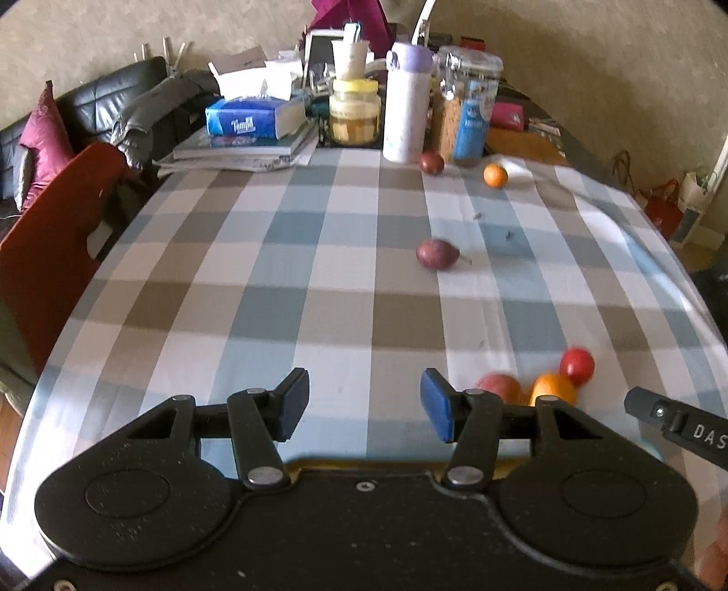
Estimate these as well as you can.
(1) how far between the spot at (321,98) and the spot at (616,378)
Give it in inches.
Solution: 28.5 inches
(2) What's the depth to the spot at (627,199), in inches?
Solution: 19.8 inches
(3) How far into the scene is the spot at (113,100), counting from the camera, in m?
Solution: 1.107 metres
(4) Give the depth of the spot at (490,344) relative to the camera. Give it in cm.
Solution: 28.3 centimetres
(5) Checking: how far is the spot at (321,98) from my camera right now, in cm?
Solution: 64.3 centimetres
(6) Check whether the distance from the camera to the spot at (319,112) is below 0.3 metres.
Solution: nope
